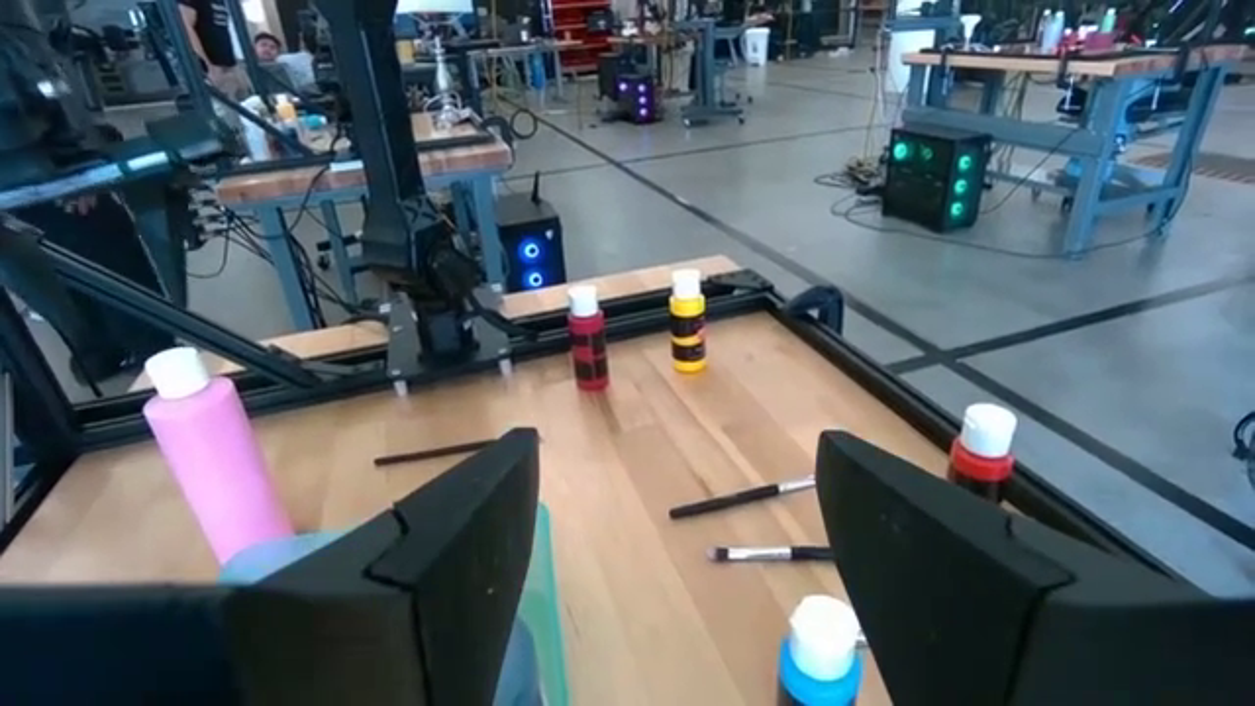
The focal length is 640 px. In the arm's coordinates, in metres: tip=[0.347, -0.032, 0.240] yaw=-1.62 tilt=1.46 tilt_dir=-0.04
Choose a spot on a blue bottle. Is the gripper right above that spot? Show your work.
Blue bottle: at (820, 663)
Going straight down, the gripper lands: below the image
Gap right in the image ≈ 0.054 m
Gap up in the image ≈ 0.083 m
Image right, in the arm's axes = (cos(yaw), sin(yaw)) = (cos(-1.62), sin(-1.62)) = (-0.049, -0.999)
Image up, in the arm's axes = (-sin(yaw), cos(yaw)) = (0.999, -0.049)
Move = gap right * image right + gap up * image up = 0.054 * (-0.049, -0.999) + 0.083 * (0.999, -0.049) = (0.080, -0.058) m
Goal = tip + move = (0.347, -0.032) + (0.080, -0.058) = (0.427, -0.090) m
Distance to move = sqrt(0.080^2 + (-0.058)^2) = 0.099 m
Lined up (within 0.02 m)? 0.099 >= 0.02, so no
